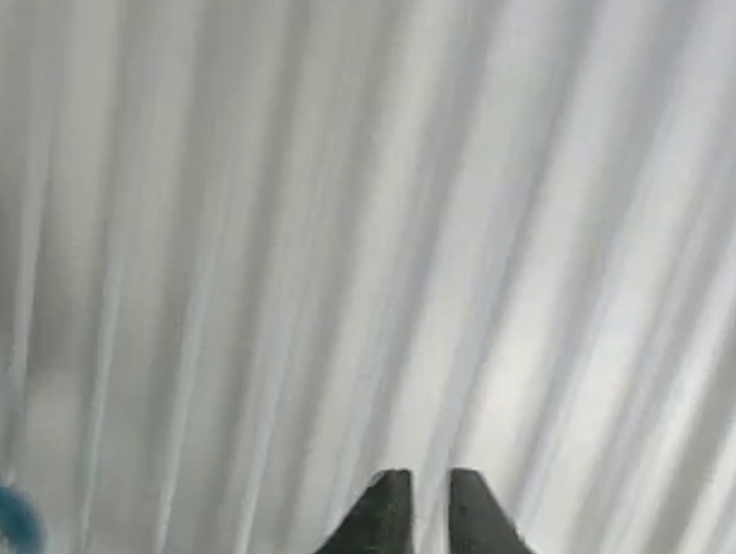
1. What distance separates the spot at (384, 92) from the camera? Tell me briefly.
Maybe 0.262m.
2. In terms of distance to the camera, which is greater: the spot at (44, 111) or the spot at (727, 65)? Answer in a sentence.
It would be the spot at (44, 111).
3. Estimate the camera's range to the spot at (502, 346). Tell me briefly.
0.272m, roughly.
4. Could you estimate how far the spot at (593, 471) is from the camera? Tell me briefly.
Roughly 0.274m.
5. Would the spot at (389, 178) be more than 0.2m from the camera in this shot?
yes
